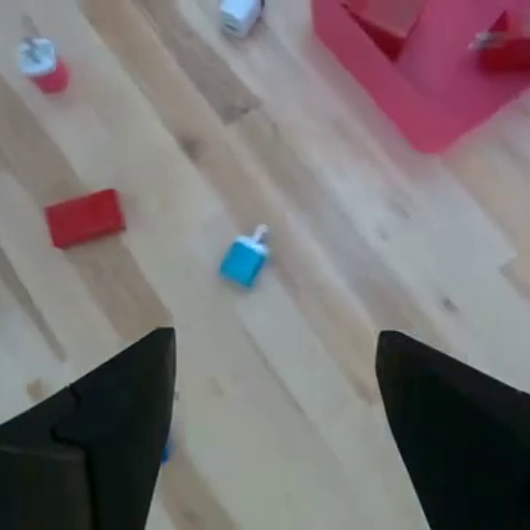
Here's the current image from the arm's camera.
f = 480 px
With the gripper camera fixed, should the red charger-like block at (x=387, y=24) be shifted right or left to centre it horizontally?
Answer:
left
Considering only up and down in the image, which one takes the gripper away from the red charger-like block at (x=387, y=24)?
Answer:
down
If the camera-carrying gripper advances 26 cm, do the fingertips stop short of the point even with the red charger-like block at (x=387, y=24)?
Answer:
yep
